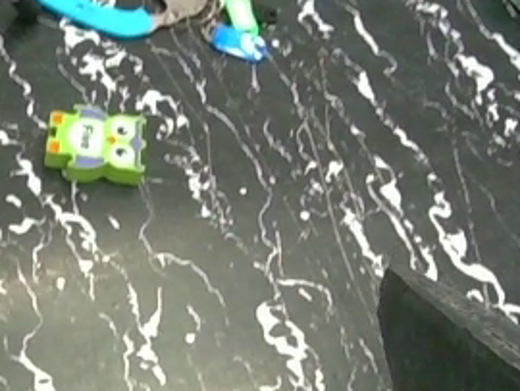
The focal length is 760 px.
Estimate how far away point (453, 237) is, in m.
0.578
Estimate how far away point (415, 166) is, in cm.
61.0
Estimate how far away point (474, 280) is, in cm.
56.0
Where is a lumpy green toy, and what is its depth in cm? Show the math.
Pixel: (93, 145)
Edges: (47, 142), (144, 147)
Apparent span = sqrt((144 - 47)^2 + (147 - 142)^2) = 97 px
Actual span ≈ 6.8 cm
Depth = focal length * actual span / apparent span = 760 * 6.8 / 97 = 53.3 cm
